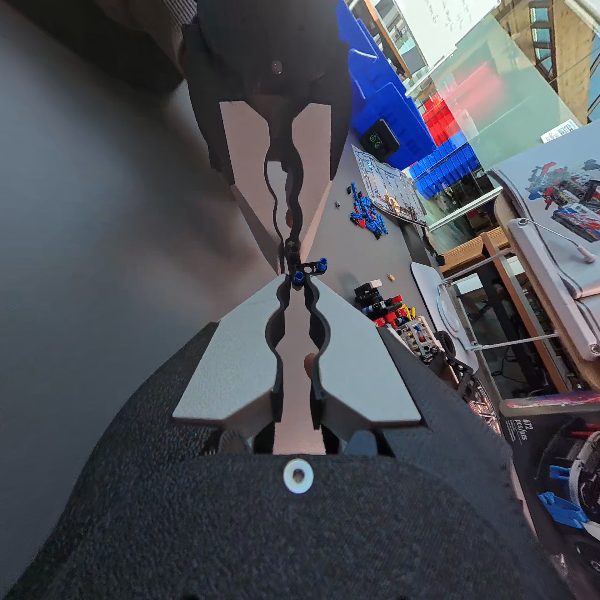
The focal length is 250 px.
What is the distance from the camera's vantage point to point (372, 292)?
294 millimetres

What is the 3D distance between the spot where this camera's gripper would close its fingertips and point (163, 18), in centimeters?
21.0

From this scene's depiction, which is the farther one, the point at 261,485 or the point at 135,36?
the point at 135,36

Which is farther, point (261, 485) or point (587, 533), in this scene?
point (587, 533)

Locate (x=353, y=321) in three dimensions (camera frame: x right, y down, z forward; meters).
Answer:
(0.021, 0.008, 0.097)

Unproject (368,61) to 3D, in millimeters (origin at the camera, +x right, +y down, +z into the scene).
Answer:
(119, -415, 437)

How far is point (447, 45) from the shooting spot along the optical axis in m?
2.332

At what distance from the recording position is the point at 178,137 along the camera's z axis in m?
0.200

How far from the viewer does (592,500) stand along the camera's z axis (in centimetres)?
36.3

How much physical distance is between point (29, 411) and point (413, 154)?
2.714 feet

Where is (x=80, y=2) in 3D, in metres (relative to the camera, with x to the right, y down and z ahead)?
(-0.142, -0.192, 0.163)

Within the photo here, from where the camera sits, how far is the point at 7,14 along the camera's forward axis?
14.6 centimetres

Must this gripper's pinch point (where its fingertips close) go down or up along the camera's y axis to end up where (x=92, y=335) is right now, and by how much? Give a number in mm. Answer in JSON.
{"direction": "down", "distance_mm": 31}

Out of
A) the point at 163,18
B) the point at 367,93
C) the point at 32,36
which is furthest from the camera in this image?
the point at 367,93

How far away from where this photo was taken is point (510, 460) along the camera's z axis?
1.443ft

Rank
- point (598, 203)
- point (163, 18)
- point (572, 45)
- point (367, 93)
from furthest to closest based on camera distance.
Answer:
1. point (572, 45)
2. point (367, 93)
3. point (598, 203)
4. point (163, 18)

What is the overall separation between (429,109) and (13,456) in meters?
6.081

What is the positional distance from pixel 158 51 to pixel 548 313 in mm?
548

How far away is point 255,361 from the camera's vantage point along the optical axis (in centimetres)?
8.0

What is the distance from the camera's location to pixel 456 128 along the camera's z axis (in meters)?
4.186

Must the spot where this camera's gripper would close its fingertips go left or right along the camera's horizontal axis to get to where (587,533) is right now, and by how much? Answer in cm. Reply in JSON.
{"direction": "right", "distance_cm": 40.7}

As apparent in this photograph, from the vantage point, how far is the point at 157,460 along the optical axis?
2.18 inches

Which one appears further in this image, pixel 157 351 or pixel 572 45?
pixel 572 45

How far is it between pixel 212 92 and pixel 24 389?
15.8cm

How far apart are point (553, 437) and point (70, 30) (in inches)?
29.16

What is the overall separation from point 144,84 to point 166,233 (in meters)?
0.133

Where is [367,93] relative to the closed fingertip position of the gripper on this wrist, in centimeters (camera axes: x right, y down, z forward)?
(18.3, -54.4, 52.8)
